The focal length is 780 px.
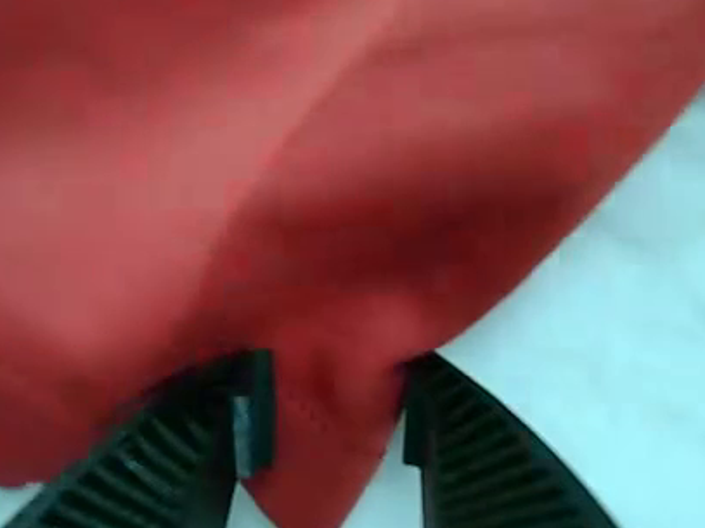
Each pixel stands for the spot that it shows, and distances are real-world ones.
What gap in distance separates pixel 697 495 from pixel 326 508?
0.057 m

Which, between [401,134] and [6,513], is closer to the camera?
[401,134]

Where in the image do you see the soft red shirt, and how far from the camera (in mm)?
[278, 109], 125 mm

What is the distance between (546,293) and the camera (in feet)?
0.399

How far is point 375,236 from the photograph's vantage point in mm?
123

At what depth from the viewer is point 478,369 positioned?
4.90 inches

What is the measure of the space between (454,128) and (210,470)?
6.0cm

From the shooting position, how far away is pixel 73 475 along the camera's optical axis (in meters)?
0.096

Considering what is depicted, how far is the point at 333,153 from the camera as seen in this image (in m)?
0.120

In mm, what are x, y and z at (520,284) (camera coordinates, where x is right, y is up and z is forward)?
(26, -3, 122)

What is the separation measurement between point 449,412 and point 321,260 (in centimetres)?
3.2

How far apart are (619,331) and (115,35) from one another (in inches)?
3.65

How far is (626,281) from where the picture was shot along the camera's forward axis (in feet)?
0.392

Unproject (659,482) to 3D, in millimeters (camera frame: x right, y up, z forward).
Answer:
(47, -33, 123)

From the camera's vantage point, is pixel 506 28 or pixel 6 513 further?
pixel 6 513

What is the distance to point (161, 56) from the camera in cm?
12.7

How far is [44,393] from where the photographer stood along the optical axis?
0.436 feet
